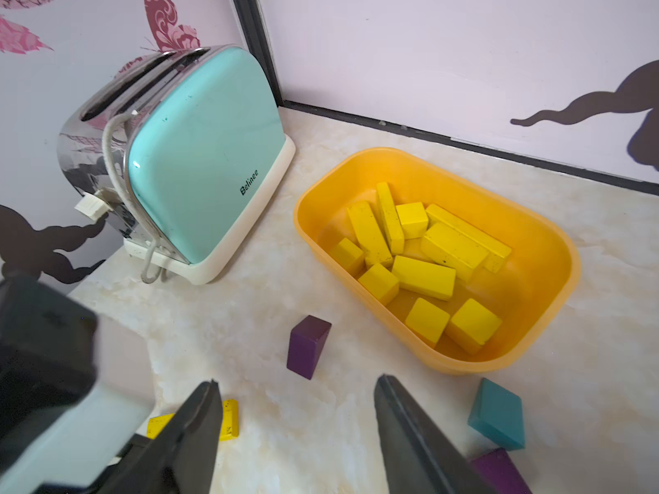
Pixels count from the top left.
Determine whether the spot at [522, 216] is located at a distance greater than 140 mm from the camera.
Yes.
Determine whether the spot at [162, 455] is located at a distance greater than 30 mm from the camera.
Yes.
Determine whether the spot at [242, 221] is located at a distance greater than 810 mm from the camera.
No.
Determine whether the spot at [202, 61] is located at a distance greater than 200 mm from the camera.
Yes.
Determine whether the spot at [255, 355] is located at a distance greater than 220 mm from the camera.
Yes.
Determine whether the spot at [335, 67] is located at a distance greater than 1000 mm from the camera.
No.
